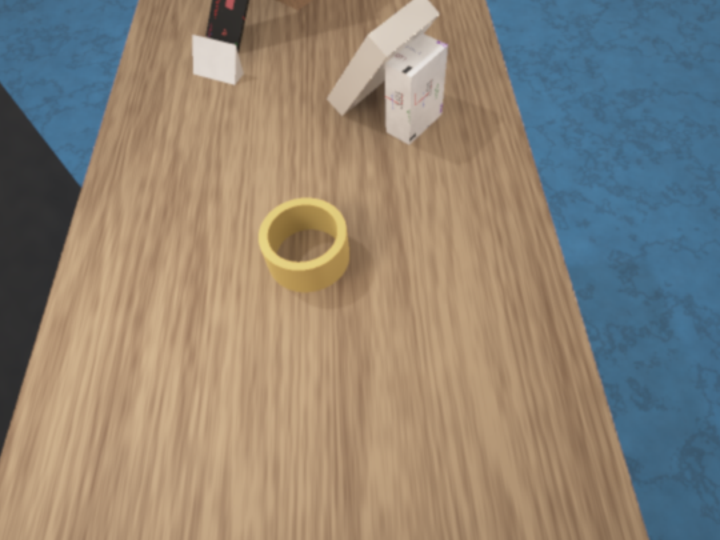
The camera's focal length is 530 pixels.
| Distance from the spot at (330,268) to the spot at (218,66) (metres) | 0.400 m |
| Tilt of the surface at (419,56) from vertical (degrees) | 90 deg |
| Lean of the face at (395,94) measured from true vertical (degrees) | 0 deg |
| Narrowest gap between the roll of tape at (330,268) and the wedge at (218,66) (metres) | 0.279 m |
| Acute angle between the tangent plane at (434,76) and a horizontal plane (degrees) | 90 deg |
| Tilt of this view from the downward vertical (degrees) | 31 deg |
